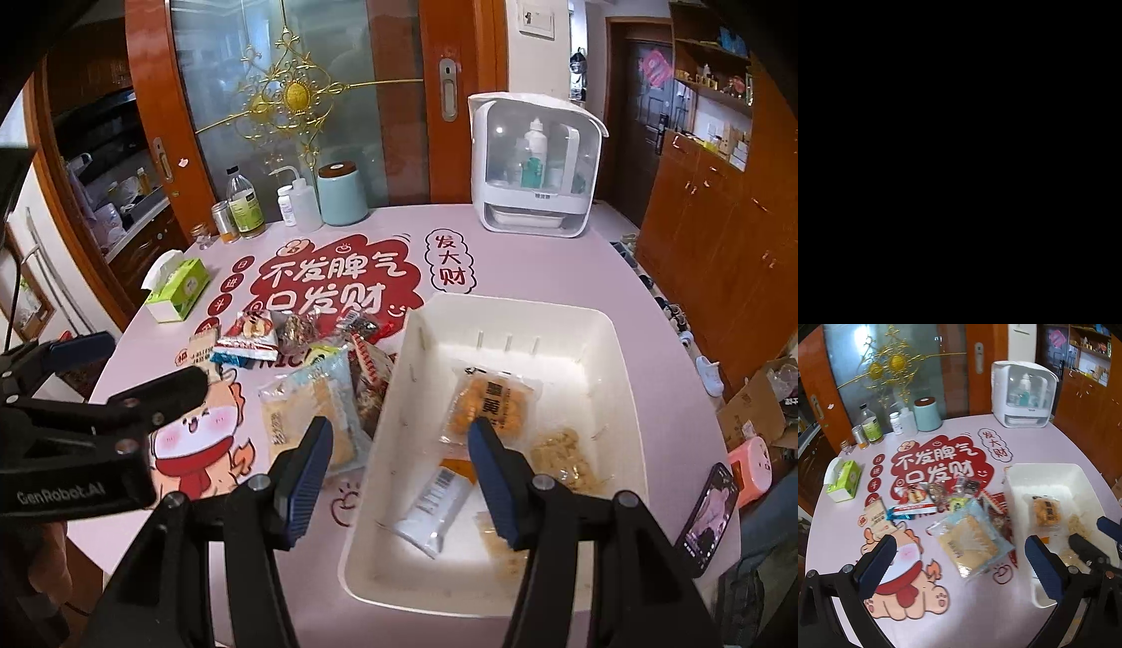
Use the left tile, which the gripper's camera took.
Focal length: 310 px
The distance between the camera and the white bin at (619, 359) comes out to 26.8 cm.
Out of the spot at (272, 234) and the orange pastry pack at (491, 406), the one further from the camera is the spot at (272, 234).
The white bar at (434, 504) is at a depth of 25.8 cm.
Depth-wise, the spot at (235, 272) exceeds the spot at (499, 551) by 36.5 cm.
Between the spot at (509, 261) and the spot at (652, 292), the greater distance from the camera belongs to the spot at (652, 292).
